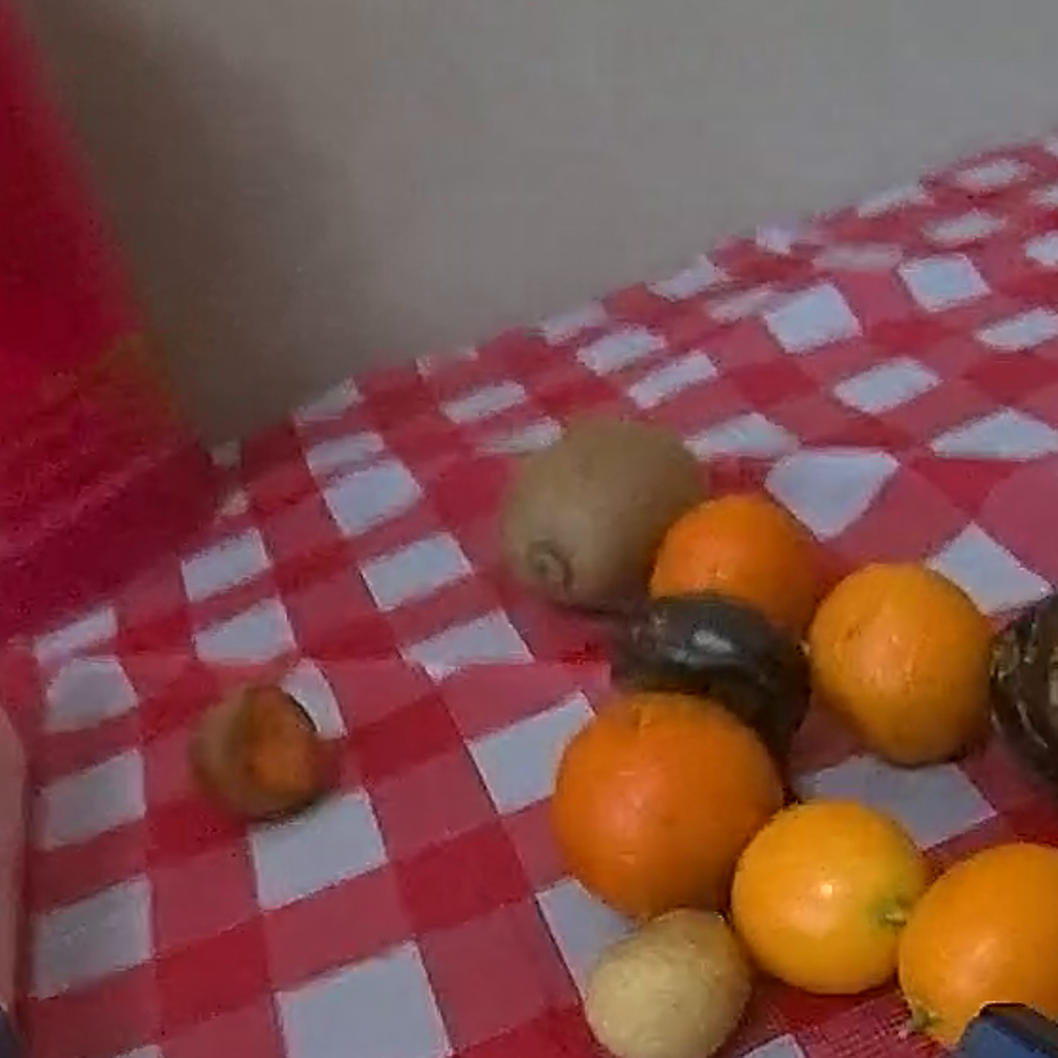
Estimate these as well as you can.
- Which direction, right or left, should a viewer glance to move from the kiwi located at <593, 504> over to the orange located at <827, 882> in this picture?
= right
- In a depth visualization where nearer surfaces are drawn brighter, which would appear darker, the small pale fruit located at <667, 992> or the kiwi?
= the kiwi
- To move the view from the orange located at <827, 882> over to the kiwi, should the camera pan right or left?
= left
